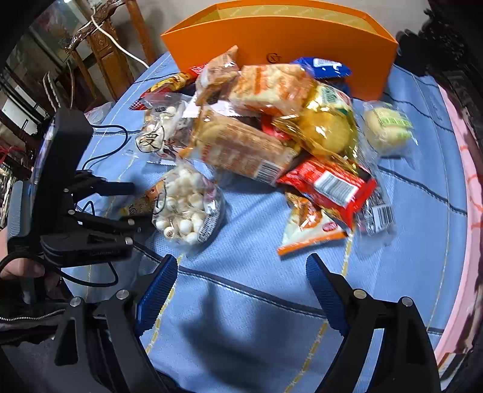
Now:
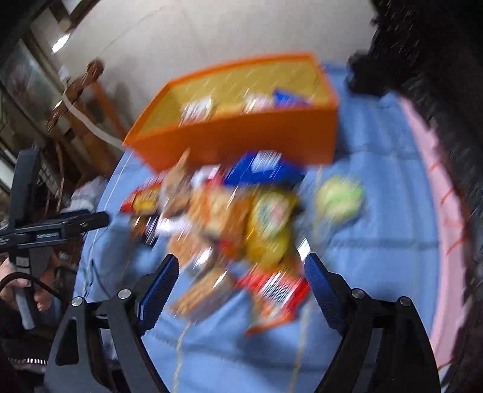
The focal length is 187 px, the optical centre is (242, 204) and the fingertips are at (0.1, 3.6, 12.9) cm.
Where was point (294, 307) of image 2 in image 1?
[350, 216]
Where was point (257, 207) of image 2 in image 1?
[322, 88]
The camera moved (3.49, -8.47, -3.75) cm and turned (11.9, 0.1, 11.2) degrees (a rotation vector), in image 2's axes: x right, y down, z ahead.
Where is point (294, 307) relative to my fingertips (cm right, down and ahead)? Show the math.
In image 1: (350, 216)
Lens distortion: too large to triangulate
Depth by eye ≈ 16.4 cm
Right of the camera ≈ 5.3 cm
Down from the camera ≈ 10.4 cm
Offset = (right, down, depth) - fingertips = (5.3, 10.4, 16.4) - (0.1, 3.6, 12.9) = (5.2, 6.8, 3.5) cm
Is that point where the fingertips would close? no
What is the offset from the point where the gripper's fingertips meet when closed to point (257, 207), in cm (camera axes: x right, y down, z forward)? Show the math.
In image 1: (322, 88)
Lens distortion: too large to triangulate
Depth by eye ≈ 18.2 cm
Right of the camera = (x - centre x) × depth / focal length = (257 - 242) × 18.2 / 187 = 1.5 cm
Down from the camera = (y - centre y) × depth / focal length = (207 - 204) × 18.2 / 187 = 0.3 cm
Offset = (right, down, depth) - fingertips = (1.5, 0.3, 18.2) - (0.1, 3.6, 12.9) = (1.4, -3.3, 5.3) cm
Is that point where the fingertips would close? no
